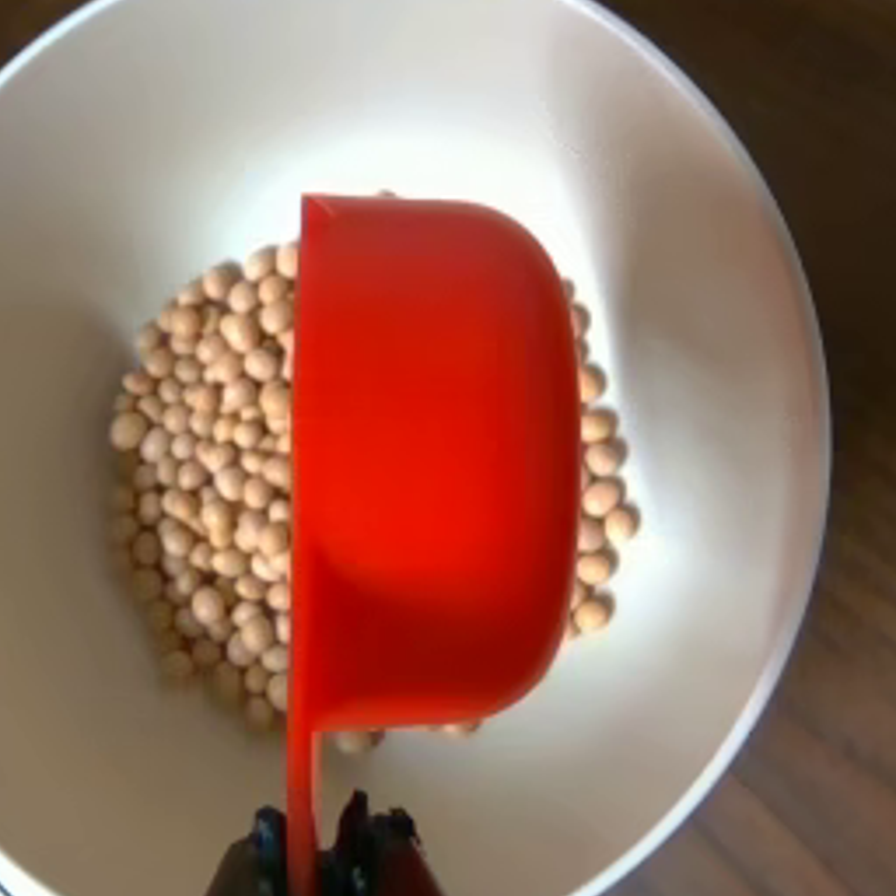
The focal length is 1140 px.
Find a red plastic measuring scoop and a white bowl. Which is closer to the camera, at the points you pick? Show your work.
Red plastic measuring scoop: at (435, 393), depth ≈ 9.4 cm
White bowl: at (344, 64), depth ≈ 20.3 cm
Depths: 9.4 < 20.3
Answer: red plastic measuring scoop
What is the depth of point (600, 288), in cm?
21.5
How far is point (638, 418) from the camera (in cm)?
21.7
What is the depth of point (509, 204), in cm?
22.4
